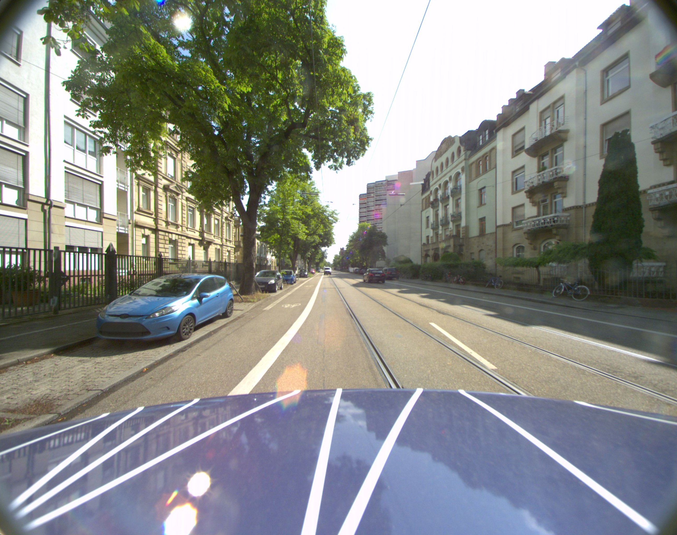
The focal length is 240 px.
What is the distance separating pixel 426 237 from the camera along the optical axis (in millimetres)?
42945

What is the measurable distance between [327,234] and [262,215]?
35254 millimetres

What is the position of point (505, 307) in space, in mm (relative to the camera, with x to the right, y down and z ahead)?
(7138, 1594, 10236)

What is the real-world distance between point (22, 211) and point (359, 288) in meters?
18.4

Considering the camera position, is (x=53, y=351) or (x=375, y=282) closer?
(x=53, y=351)

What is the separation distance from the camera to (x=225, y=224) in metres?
32.5

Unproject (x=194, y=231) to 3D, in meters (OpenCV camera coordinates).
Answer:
(-15.44, -4.11, 25.28)

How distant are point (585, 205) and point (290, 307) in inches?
824

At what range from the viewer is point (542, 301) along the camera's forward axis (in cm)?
1143

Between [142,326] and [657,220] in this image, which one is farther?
[657,220]

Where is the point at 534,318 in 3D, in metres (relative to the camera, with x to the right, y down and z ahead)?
(6.56, 1.61, 8.00)

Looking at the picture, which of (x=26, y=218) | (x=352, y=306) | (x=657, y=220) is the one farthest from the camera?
(x=657, y=220)

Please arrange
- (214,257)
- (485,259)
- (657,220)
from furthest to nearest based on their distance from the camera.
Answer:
(214,257)
(485,259)
(657,220)

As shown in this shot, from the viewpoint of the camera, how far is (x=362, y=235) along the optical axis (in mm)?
71539

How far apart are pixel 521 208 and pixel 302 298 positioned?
22230 mm

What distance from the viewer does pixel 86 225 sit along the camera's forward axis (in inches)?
547

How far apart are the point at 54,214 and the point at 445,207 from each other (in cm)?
3872

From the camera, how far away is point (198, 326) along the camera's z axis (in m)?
6.00

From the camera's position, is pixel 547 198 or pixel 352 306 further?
pixel 547 198

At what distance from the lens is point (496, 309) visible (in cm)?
962

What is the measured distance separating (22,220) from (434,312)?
18642mm

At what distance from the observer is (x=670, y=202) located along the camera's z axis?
11.5 metres

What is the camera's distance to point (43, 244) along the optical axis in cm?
1180
